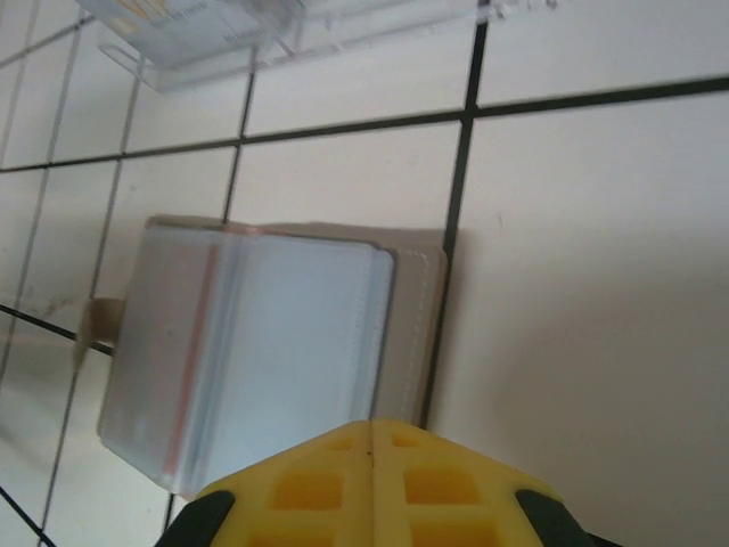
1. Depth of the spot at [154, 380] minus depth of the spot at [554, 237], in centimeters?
approx. 6.9 cm
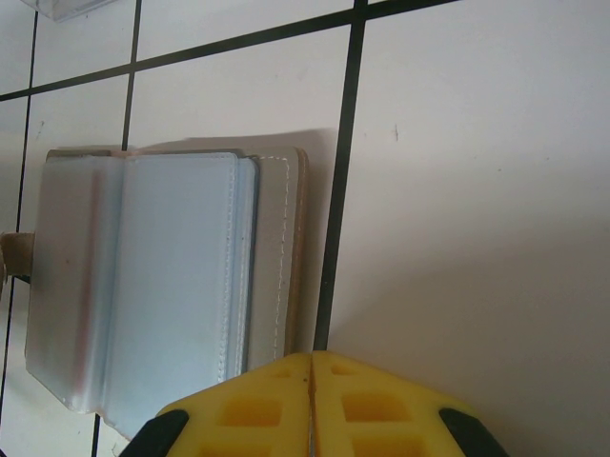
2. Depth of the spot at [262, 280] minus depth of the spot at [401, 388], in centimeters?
approx. 2.4 cm
